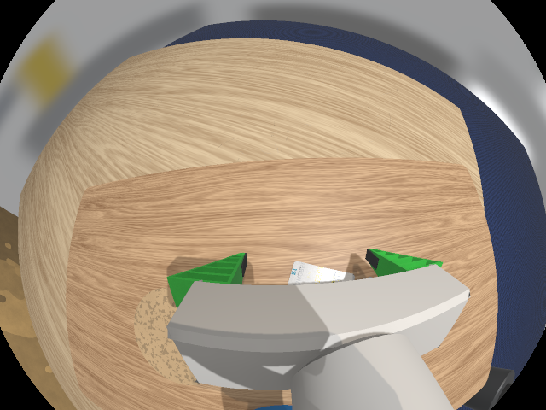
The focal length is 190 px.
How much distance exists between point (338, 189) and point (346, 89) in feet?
0.641

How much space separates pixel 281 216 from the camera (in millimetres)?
165

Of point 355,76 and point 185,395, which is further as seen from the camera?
point 355,76

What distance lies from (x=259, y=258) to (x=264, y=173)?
83 millimetres

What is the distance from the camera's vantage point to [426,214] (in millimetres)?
154

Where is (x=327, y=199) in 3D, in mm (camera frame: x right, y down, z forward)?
(51, -5, 169)

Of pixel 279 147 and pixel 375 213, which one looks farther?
pixel 279 147

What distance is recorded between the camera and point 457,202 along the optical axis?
0.156 metres

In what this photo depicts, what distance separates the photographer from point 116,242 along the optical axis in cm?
16.3

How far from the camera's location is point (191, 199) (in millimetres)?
178

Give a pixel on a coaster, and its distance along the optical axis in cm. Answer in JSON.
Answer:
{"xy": [156, 336], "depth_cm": 11.9}

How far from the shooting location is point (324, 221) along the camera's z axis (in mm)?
160

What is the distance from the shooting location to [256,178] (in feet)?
0.598

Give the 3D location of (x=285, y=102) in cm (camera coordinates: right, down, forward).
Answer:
(1.7, -14.4, 23.3)

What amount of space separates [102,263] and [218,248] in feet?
0.539

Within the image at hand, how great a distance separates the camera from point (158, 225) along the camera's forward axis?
16.8 centimetres

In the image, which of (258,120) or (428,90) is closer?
(258,120)

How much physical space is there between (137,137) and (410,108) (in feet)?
1.518
